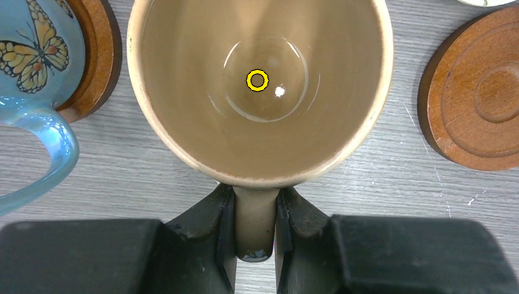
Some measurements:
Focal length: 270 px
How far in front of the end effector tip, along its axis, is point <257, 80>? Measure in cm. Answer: 4.0cm along the approach axis.
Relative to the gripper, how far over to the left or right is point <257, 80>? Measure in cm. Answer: Approximately 0.1cm to the right.
